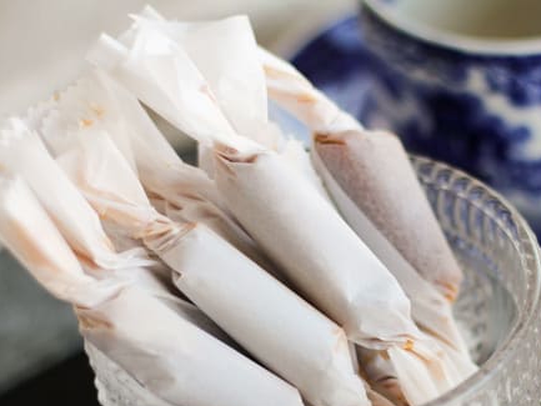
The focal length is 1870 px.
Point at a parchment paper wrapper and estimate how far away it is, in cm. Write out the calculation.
Pixel: (280, 211)
Edge pixels: (123, 35), (441, 391)
Size in the image = sqrt((441 - 123)^2 + (391 - 35)^2) = 477 px
Actual size ≈ 9.9 cm
Depth = focal length * actual size / size in the image = 1870 * 9.9 / 477 = 38.8 cm
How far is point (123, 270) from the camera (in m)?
0.380
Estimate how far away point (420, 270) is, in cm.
40.8
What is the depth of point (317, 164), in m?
0.407
